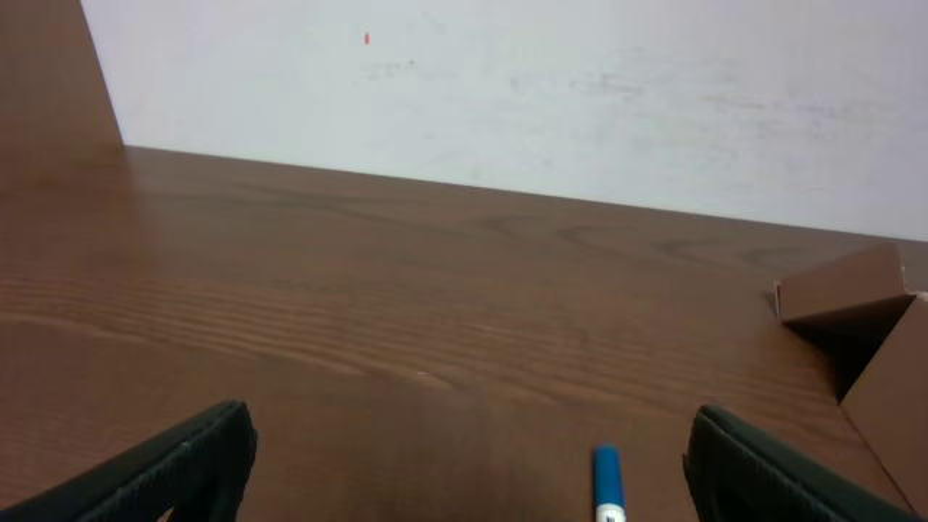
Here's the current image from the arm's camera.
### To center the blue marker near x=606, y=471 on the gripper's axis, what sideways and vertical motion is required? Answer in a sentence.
Move the gripper 80 mm right and 153 mm down.

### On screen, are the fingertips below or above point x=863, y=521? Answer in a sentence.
In the shot, the fingertips are above point x=863, y=521.

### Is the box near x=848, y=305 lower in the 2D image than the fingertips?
No.

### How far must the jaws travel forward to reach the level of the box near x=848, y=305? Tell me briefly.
218 mm forward.

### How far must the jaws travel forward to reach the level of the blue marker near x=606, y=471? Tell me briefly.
117 mm forward.

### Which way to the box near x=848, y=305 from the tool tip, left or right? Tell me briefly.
Hmm, right.

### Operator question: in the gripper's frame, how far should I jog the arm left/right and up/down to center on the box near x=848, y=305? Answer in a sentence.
To line the gripper up with the box near x=848, y=305 in its own frame, it should move 275 mm right and 104 mm down.

